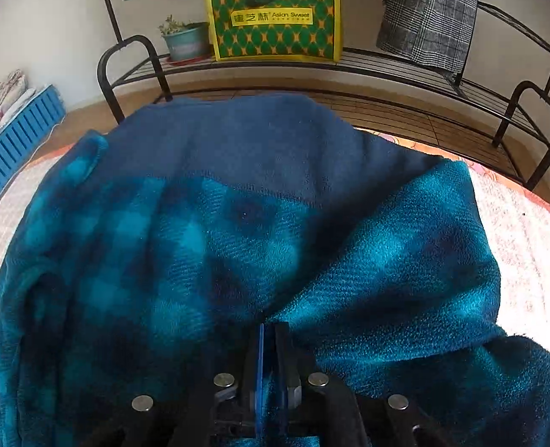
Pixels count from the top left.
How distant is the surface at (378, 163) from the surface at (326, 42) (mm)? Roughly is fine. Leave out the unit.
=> 511
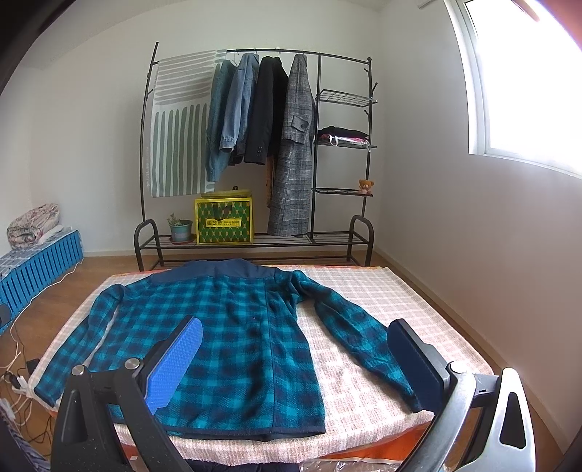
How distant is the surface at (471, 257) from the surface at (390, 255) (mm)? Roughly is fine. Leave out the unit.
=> 797
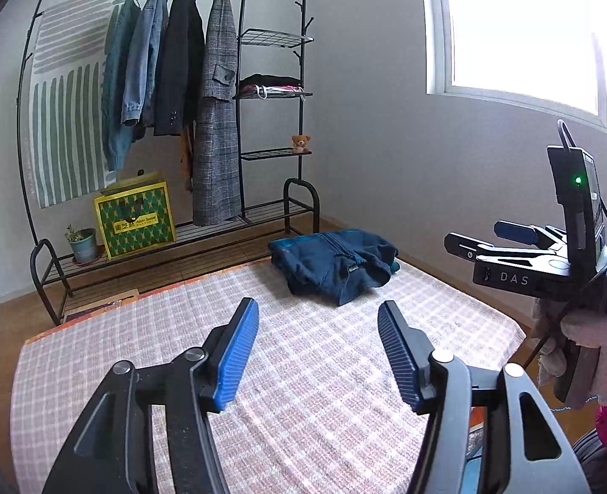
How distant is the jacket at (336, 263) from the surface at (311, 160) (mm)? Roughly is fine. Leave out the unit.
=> 1323
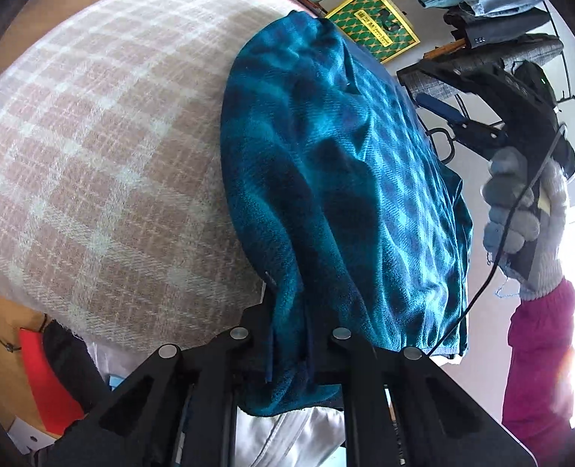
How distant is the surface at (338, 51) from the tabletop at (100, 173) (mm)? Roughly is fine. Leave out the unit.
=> 285
